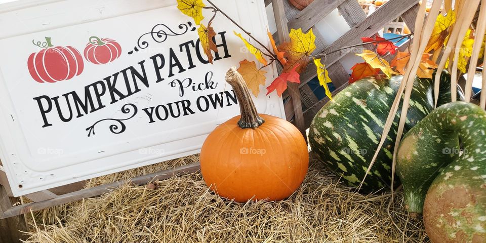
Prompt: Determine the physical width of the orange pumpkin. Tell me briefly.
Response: Just about 20.3 centimeters.

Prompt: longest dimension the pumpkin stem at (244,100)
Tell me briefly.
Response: Best guess, 12.3 centimeters.

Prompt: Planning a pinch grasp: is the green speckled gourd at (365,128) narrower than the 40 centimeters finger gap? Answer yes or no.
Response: Yes.

